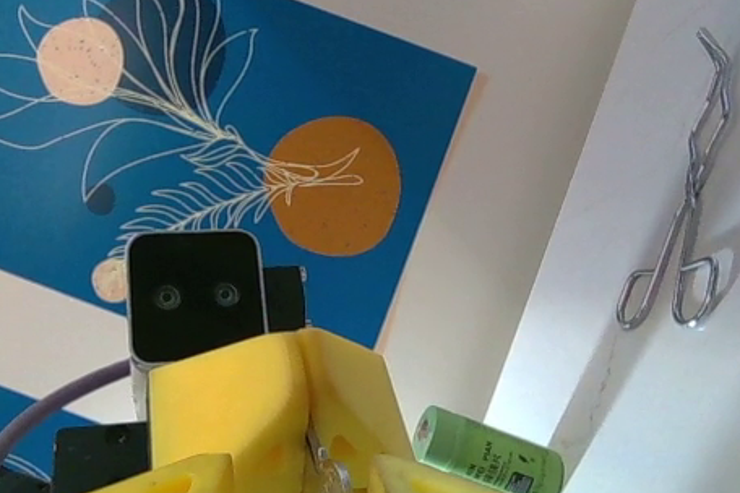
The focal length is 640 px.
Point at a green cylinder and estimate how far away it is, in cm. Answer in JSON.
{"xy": [451, 443], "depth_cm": 48.3}
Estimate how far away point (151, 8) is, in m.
0.750
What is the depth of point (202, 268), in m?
0.201
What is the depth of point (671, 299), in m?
0.439
